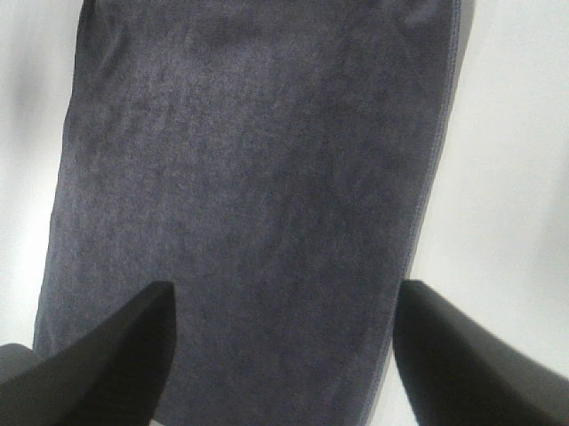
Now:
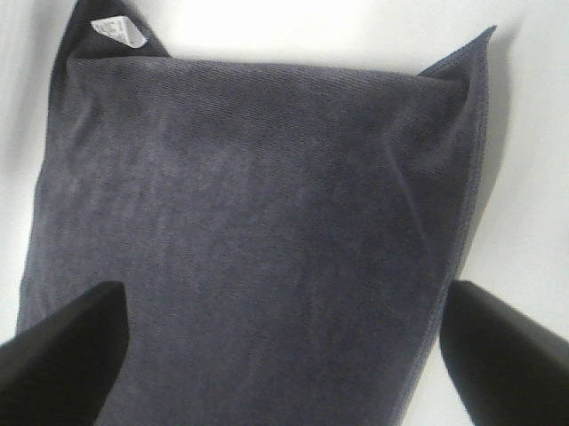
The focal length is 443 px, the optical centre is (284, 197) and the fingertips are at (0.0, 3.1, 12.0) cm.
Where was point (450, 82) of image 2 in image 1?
out of view
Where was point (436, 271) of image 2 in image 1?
[433, 106]
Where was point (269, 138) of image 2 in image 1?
[286, 31]
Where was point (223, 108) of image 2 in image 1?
[244, 12]
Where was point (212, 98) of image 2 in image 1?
[234, 5]
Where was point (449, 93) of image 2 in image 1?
out of view
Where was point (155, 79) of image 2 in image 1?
out of view
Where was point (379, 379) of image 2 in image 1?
[396, 209]
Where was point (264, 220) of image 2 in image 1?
[286, 103]
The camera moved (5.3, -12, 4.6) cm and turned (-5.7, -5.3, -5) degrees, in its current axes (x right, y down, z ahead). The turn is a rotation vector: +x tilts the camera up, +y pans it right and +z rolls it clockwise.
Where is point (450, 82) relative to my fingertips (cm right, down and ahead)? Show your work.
Match in image 1: out of view, so can't triangulate
Depth by eye ~ 23.1 cm
Right of the camera = (x - centre x) * depth / focal length = (450 - 284) * 23.1 / 443 = 8.7 cm
Down from the camera = (y - centre y) * depth / focal length = (82 - 197) * 23.1 / 443 = -6.0 cm
From the fingertips = (right, down, depth) - fingertips = (8.7, -6.0, 23.1) - (0.0, 3.1, 12.0) = (8.7, -9.1, 11.1) cm
Would closing now pinch that exact spot? no
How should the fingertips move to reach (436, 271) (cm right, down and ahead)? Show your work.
Match in image 1: (433, 106)
Lens distortion: small
Without the rotation = (433, 106) rotated by (5.7, 5.3, 5) degrees = (495, 71)
Shift in y = 71 - 271 = -200 px
Pixels from centre = 71 - 197 = -126 px
Depth = (focal length * move down - pixels from centre * move ahead) / shift = (443 * (-12) - (-126) * 4.6) / (-200) = (-5316 - (-579.6)) / (-200) = -4736.4 / (-200) = 23.7 cm
Right of the camera = (x - centre x) * depth / focal length = (436 - 284) * 23.7 / 443 = 8.1 cm
Down from the camera = (y - centre y) * depth / focal length = (271 - 197) * 23.7 / 443 = 4.0 cm
From the fingertips = (right, down, depth) - fingertips = (8.1, 4.0, 23.7) - (0.0, 3.1, 12.0) = (8.1, 0.9, 11.7) cm
Would closing now pinch that exact spot? no
